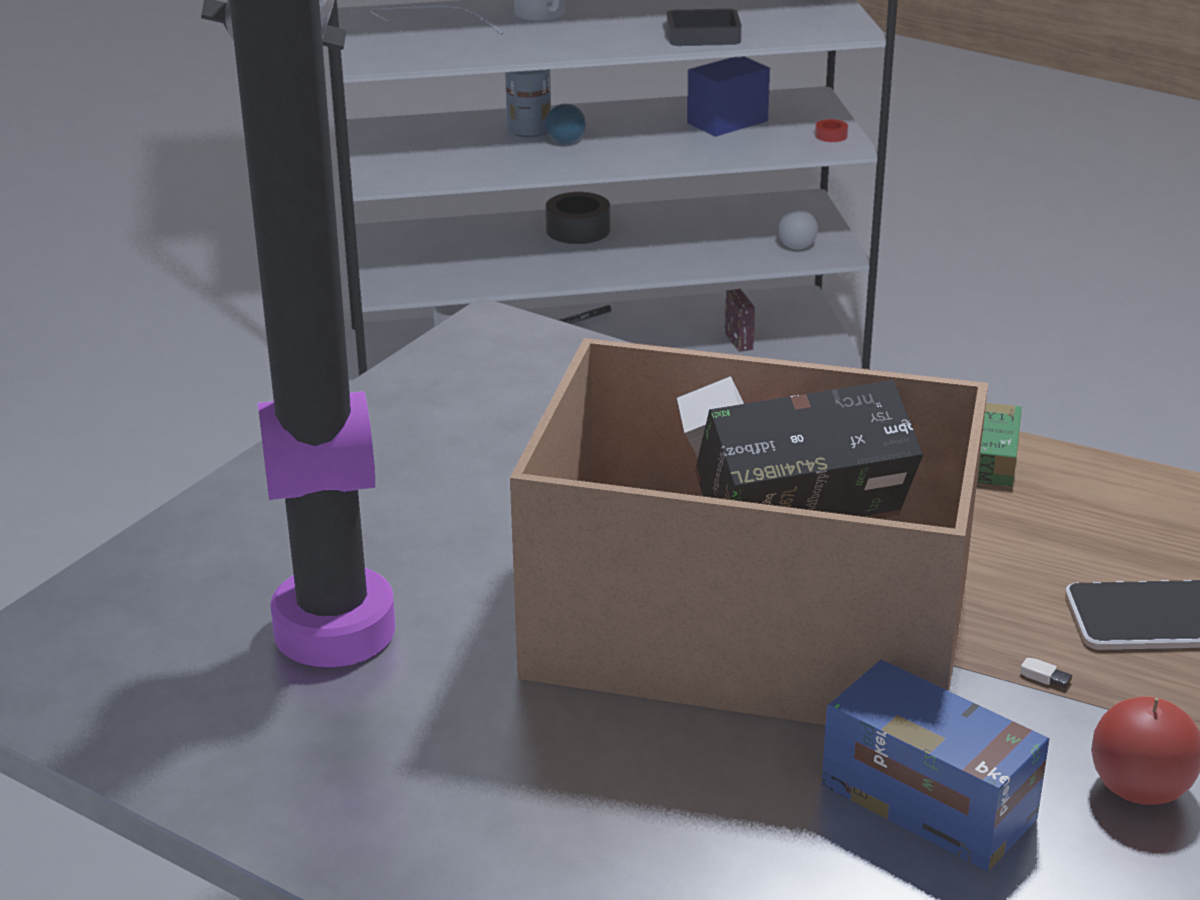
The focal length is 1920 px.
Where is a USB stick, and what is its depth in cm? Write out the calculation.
Position in the image: (1045, 673)
Endpoints: (1021, 665), (1069, 681)
Apparent size = sqrt((1069 - 1021)**2 + (681 - 665)**2) = 51 px
Physical size ~ 3.5 cm
Depth = focal length * physical size / apparent size = 1920 * 3.5 / 51 = 131.8 cm
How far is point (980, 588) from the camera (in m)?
1.459
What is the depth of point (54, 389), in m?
3.296
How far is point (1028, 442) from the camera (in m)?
1.638
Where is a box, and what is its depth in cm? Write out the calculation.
Position in the image: (934, 763)
Endpoints: (827, 709), (1038, 814)
Apparent size = sqrt((1038 - 827)**2 + (814 - 709)**2) = 236 px
Physical size ~ 15.0 cm
Depth = focal length * physical size / apparent size = 1920 * 15.0 / 236 = 122.0 cm
